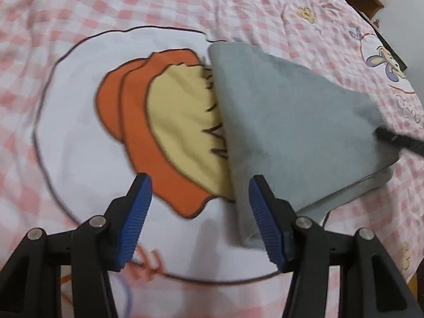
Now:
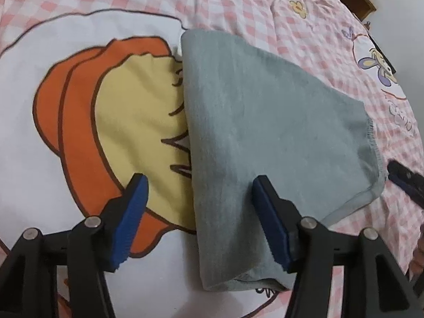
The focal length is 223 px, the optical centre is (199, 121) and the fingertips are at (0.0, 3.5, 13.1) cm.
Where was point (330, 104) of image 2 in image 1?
[339, 100]
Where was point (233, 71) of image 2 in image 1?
[253, 74]
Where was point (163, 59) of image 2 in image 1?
[195, 67]
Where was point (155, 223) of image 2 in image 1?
[200, 193]
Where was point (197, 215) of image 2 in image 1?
[234, 188]
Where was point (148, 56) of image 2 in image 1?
[183, 65]
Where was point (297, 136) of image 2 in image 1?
[307, 126]
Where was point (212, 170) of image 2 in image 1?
[243, 149]
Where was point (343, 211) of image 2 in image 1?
[355, 190]
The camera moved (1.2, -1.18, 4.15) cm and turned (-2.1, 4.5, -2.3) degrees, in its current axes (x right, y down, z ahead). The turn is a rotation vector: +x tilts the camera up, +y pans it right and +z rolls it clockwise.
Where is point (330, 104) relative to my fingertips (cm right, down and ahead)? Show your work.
Same point in image 1: (339, 100)
Lens distortion: too large to triangulate
Estimated depth ~ 24.7 cm
Right of the camera ~ 16.7 cm
Down from the camera ~ -2.2 cm
Offset = (right, down, depth) - fingertips = (16.7, -2.2, 24.7) - (0.0, 3.5, 13.1) = (16.7, -5.7, 11.6) cm
Between the fingers? no
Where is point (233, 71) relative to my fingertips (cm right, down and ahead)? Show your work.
Same point in image 1: (253, 74)
Lens distortion: small
Without the rotation = (253, 74) rotated by (2.1, -4.5, 2.3) degrees = (237, 68)
Parallax in x = 237 - 233 = 4 px, too small to triangulate
Estimated depth ~ 18.0 cm
Right of the camera ~ 2.9 cm
Down from the camera ~ -4.2 cm
Offset = (right, down, depth) - fingertips = (2.9, -4.2, 18.0) - (0.0, 3.5, 13.1) = (2.9, -7.7, 4.9) cm
Between the fingers? no
